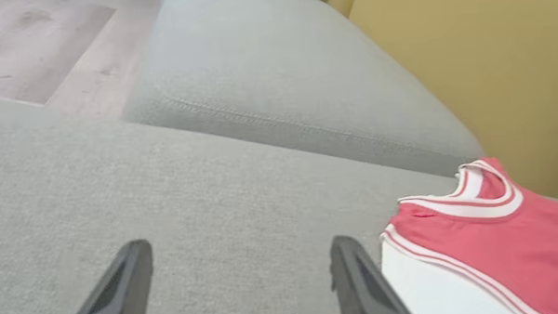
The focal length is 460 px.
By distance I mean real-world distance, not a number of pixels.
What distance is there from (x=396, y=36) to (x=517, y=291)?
102.2 cm

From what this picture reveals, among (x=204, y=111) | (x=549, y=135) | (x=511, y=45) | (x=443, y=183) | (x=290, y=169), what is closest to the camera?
(x=290, y=169)

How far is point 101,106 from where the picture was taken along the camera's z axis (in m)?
1.268

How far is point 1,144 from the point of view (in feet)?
1.080

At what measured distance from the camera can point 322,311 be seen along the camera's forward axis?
0.252m

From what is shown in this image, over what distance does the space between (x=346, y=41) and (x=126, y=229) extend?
87.1 centimetres

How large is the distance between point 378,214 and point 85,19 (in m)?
1.944

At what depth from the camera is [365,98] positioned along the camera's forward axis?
2.369ft

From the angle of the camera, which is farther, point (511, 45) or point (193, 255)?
point (511, 45)

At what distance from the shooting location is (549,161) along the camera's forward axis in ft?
2.285

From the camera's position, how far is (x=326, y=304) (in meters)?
0.259

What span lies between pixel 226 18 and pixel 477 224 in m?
0.689

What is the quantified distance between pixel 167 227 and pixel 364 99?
493 millimetres

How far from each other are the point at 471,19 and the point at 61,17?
5.330 ft

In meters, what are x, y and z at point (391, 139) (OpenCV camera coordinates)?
(0.159, -0.022, 0.668)

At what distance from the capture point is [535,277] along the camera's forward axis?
32.8 cm

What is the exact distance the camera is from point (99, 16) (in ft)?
6.773

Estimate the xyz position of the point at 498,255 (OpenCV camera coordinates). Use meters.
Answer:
(0.164, 0.075, 0.347)

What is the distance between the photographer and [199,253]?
0.879 feet

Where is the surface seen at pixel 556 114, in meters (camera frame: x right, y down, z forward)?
(0.397, -0.059, 0.692)

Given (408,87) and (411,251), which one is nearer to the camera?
(411,251)

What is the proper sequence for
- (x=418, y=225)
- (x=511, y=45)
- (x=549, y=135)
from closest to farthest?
(x=418, y=225), (x=549, y=135), (x=511, y=45)

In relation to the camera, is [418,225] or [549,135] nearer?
[418,225]
